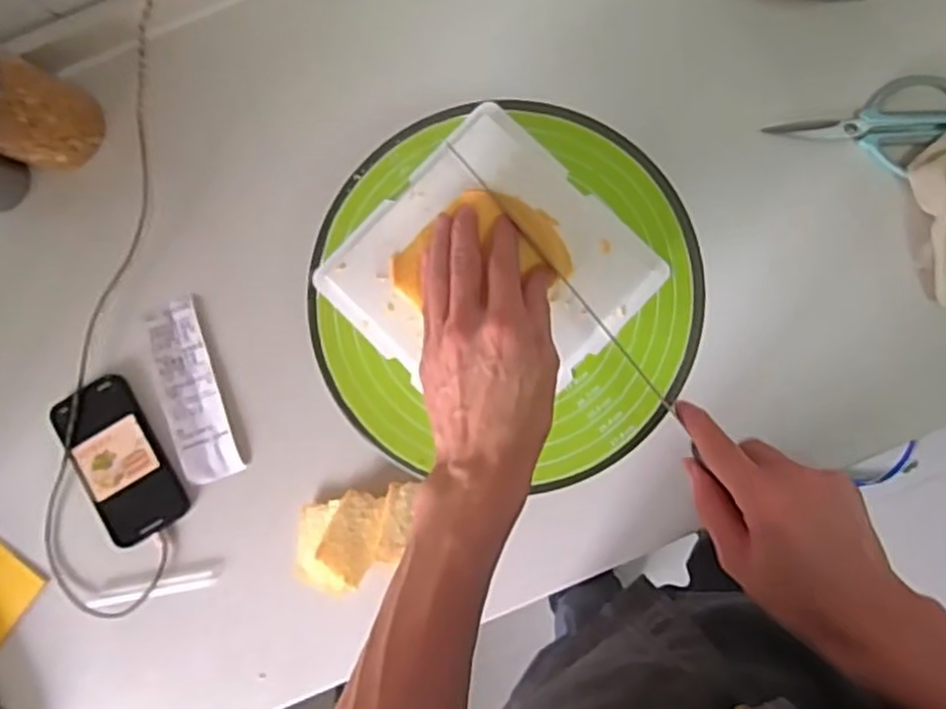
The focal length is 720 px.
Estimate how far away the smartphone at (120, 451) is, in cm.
65.6
